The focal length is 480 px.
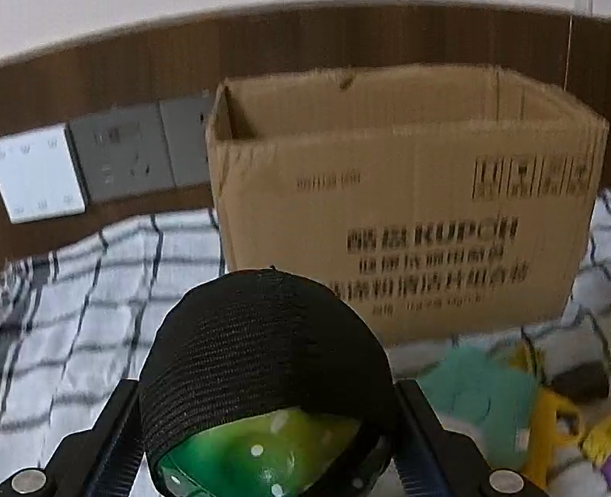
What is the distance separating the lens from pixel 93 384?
28.5 centimetres

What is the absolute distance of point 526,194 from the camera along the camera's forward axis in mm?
253

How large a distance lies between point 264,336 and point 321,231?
0.548 feet

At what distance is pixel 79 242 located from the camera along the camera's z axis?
449mm

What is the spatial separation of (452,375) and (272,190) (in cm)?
14.0

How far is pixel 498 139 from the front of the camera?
0.766ft

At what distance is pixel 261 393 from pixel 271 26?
360mm

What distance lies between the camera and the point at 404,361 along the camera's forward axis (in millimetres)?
300

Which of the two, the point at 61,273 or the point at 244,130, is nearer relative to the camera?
the point at 244,130

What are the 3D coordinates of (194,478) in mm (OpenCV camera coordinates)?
(-20, 44, 82)

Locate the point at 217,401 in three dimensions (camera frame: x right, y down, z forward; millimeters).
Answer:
(-16, 28, 83)

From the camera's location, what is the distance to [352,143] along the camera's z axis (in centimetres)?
23.0

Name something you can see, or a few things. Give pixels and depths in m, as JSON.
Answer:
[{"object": "teal plush", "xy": [475, 393], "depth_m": 0.238}, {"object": "open brown cardboard box", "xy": [405, 199], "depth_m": 0.249}, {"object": "checked cloth", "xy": [86, 315], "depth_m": 0.347}]

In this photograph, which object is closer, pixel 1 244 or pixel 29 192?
pixel 29 192

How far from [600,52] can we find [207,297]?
1.696ft

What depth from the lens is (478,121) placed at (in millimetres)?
377

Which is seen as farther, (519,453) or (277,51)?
(277,51)

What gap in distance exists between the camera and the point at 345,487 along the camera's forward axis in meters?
0.087
